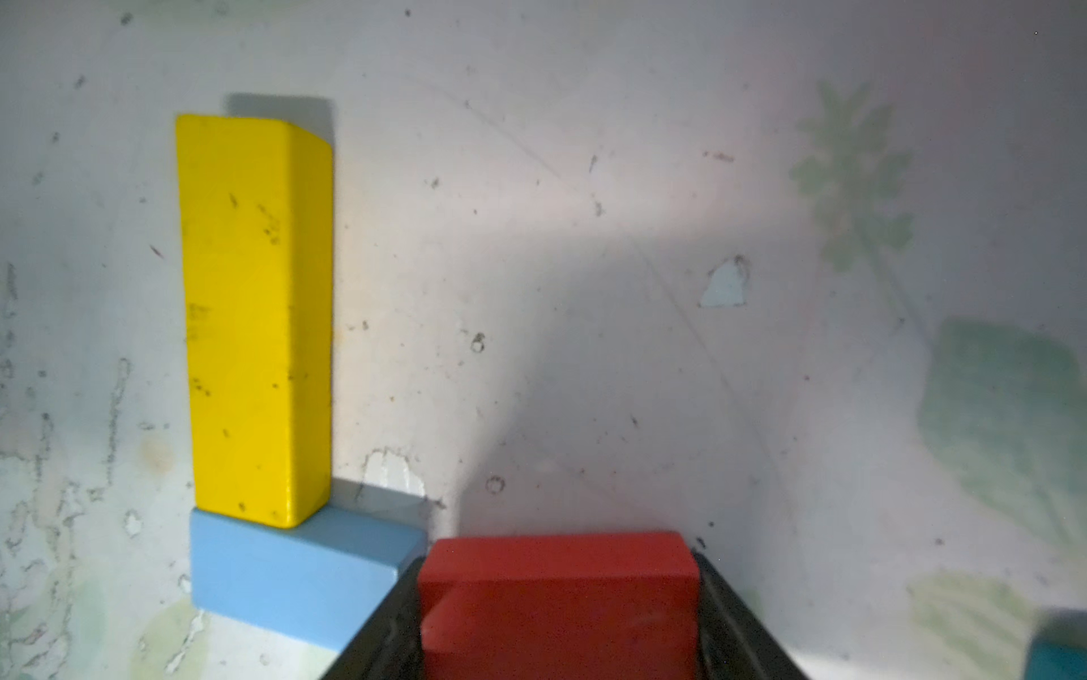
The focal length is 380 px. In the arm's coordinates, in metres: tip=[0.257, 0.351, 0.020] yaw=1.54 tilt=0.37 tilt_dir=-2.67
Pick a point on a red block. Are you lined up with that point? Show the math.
Red block: pixel (571, 607)
Spot straight below the gripper: (548, 566)
Gap right in the image: about 0.007 m
Gap up in the image: about 0.002 m
Image right, in the arm's axes = (cos(yaw), sin(yaw)) = (cos(1.54), sin(1.54)) = (0.031, 1.000)
Image up, in the arm's axes = (-sin(yaw), cos(yaw)) = (-1.000, 0.031)
Move = gap right * image right + gap up * image up = 0.007 * (0.031, 1.000) + 0.002 * (-1.000, 0.031) = (-0.002, 0.007) m
Goal = tip + move = (0.257, 0.351) + (-0.002, 0.007) = (0.255, 0.358) m
Length of the move = sqrt((-0.002)^2 + 0.007^2) = 0.007 m
Lined up (within 0.02 m)? 0.007 < 0.02, so yes
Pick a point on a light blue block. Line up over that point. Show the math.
Light blue block: pixel (303, 582)
Spot straight below the gripper: (548, 566)
Gap right in the image: about -0.061 m
Gap up in the image: about -0.004 m
Image right, in the arm's axes = (cos(yaw), sin(yaw)) = (cos(1.54), sin(1.54)) = (0.031, 1.000)
Image up, in the arm's axes = (-sin(yaw), cos(yaw)) = (-1.000, 0.031)
Move = gap right * image right + gap up * image up = -0.061 * (0.031, 1.000) + (-0.004) * (-1.000, 0.031) = (0.002, -0.061) m
Goal = tip + move = (0.257, 0.351) + (0.002, -0.061) = (0.259, 0.290) m
Length of the move = sqrt(0.002^2 + (-0.061)^2) = 0.061 m
Lined up before the move (within 0.02 m)? 0.061 >= 0.02, so no
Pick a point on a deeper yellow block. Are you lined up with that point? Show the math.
Deeper yellow block: pixel (255, 168)
Spot straight below the gripper: (548, 566)
Gap right in the image: about -0.064 m
Gap up in the image: about 0.088 m
Image right, in the arm's axes = (cos(yaw), sin(yaw)) = (cos(1.54), sin(1.54)) = (0.031, 1.000)
Image up, in the arm's axes = (-sin(yaw), cos(yaw)) = (-1.000, 0.031)
Move = gap right * image right + gap up * image up = -0.064 * (0.031, 1.000) + 0.088 * (-1.000, 0.031) = (-0.090, -0.061) m
Goal = tip + move = (0.257, 0.351) + (-0.090, -0.061) = (0.167, 0.290) m
Length of the move = sqrt((-0.090)^2 + (-0.061)^2) = 0.109 m
Lined up (within 0.02 m)? 0.109 >= 0.02, so no
